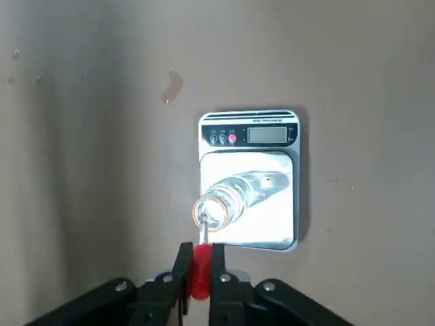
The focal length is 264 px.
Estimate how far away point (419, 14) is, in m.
0.316
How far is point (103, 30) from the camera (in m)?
0.458
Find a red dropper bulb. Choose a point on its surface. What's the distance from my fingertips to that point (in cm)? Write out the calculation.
Where the fingertips would meet: at (203, 256), depth: about 15.6 cm
Red dropper bulb: at (202, 271), depth: about 13.4 cm
Ahead = object depth - fingertip depth = 13.4 - 15.6 = -2.2 cm
Right of the fingertips: about 0.0 cm
Down from the fingertips: about 0.0 cm
Total distance = sqrt(ahead^2 + right^2 + down^2) = sqrt((-2.2)^2 + 0.0^2 + 0.0^2) = 2.2 cm
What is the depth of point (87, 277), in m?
0.543
